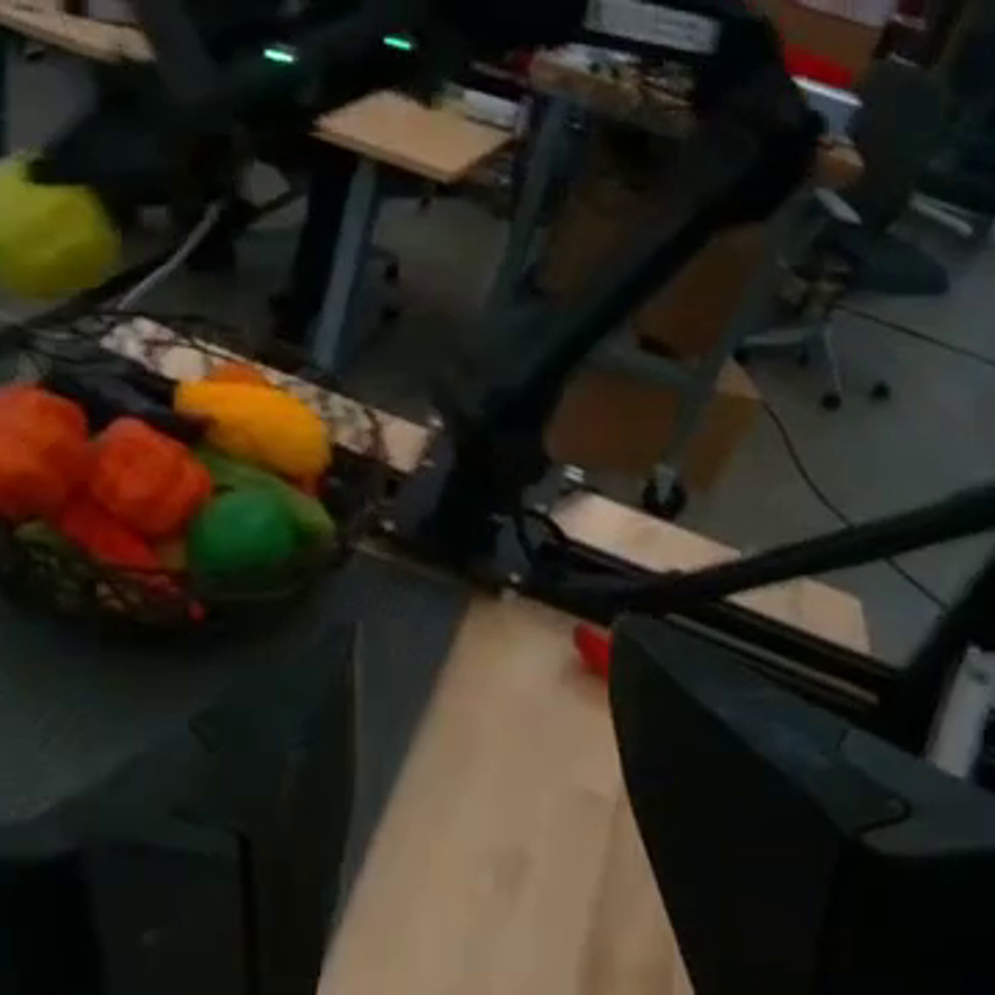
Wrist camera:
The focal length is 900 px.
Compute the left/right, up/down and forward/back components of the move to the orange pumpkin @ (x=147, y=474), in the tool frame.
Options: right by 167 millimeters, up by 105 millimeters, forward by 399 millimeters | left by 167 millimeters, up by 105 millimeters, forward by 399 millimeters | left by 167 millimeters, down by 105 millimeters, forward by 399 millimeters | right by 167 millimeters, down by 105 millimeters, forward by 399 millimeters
left by 167 millimeters, down by 105 millimeters, forward by 399 millimeters
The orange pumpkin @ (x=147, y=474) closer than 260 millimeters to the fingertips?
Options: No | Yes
No
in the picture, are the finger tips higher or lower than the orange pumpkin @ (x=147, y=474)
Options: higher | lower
lower
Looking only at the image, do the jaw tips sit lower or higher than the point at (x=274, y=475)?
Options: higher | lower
lower
